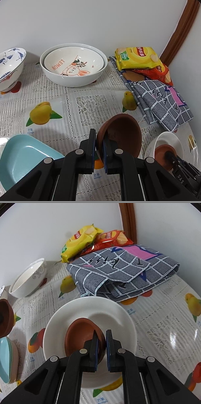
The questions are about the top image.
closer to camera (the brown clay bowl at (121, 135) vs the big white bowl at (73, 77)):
the brown clay bowl
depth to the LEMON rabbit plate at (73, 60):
0.333 metres
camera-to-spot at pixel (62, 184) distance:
0.039 metres
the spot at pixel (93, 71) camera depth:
0.315 metres
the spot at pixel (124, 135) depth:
0.133 metres
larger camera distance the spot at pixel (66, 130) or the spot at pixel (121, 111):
the spot at pixel (121, 111)
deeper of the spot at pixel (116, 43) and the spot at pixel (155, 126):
the spot at pixel (116, 43)
